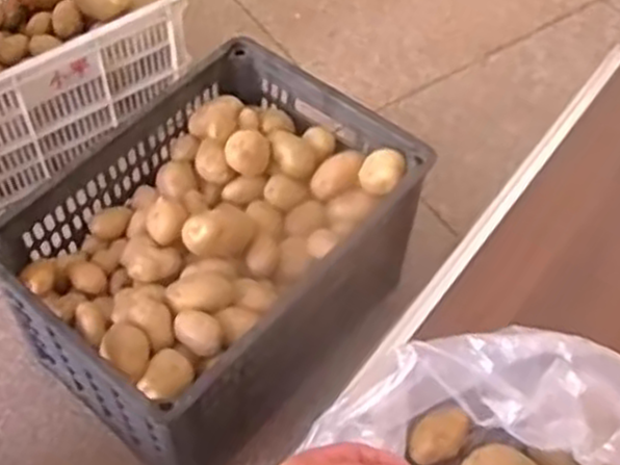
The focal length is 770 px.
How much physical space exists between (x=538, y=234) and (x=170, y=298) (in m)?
0.436

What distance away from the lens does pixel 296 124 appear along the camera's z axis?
1095 mm

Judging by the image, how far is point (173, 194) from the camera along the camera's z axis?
1036mm

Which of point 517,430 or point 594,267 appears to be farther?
point 594,267

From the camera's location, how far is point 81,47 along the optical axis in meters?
1.138

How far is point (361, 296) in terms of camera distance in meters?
1.051

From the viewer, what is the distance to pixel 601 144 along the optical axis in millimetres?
1016

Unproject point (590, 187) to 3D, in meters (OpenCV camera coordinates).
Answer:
(0.332, -0.053, 0.979)

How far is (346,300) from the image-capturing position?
40.26 inches

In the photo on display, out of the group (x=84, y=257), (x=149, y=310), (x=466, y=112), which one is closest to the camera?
(x=149, y=310)

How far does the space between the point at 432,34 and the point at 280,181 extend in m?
0.641

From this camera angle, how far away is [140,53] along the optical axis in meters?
1.212

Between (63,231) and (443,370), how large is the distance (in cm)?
54.9

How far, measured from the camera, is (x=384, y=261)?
104.3cm

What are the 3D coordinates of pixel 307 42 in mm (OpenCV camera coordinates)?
(-8, -367, 1511)

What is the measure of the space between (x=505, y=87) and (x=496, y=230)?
1.911ft

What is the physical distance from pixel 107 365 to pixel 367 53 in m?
0.890

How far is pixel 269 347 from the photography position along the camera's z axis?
0.927 metres

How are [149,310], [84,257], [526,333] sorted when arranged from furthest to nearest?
[84,257] → [149,310] → [526,333]

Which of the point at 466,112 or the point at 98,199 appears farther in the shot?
the point at 466,112

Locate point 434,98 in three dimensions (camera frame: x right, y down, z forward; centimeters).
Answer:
(21.7, -23.8, 142.0)

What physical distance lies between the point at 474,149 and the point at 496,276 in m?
0.486

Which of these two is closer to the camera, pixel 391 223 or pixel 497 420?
pixel 497 420
